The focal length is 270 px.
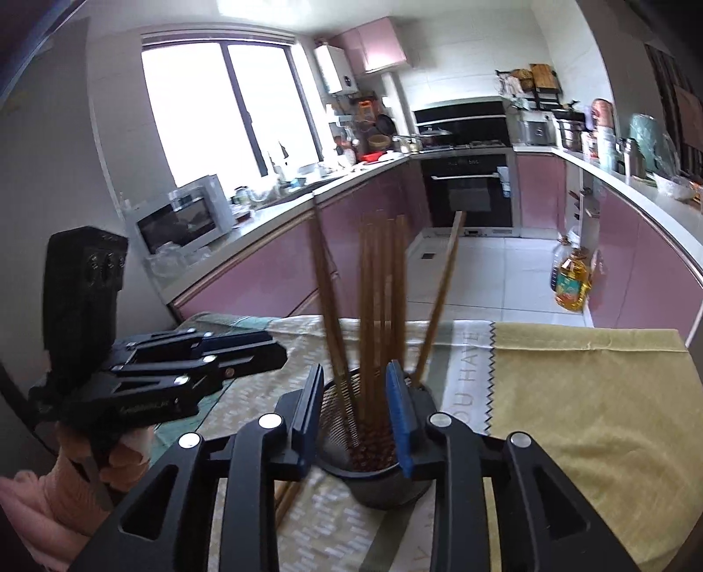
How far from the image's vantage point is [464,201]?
204.1 centimetres

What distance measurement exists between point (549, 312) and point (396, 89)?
241.5 cm

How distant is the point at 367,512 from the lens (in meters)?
0.179

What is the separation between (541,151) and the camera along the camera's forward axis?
1423mm

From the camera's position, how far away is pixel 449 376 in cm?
27.5

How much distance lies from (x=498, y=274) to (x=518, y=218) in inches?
27.06

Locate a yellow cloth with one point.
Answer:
(584, 404)

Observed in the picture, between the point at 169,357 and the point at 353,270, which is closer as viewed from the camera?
the point at 169,357

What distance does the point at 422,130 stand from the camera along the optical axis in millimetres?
2139

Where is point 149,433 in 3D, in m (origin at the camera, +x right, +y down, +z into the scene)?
(-0.127, 0.080, 0.117)

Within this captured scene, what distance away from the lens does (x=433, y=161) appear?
6.407 feet

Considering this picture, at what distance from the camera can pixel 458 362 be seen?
0.283 meters

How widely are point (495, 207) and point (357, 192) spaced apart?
1.280 m

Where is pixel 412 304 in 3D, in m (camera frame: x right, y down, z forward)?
(0.365, -0.002, 1.656)

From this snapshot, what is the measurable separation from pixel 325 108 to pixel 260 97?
61.9cm

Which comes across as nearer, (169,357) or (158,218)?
(169,357)

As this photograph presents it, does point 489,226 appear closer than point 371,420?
No

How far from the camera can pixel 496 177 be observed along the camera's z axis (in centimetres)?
176.2
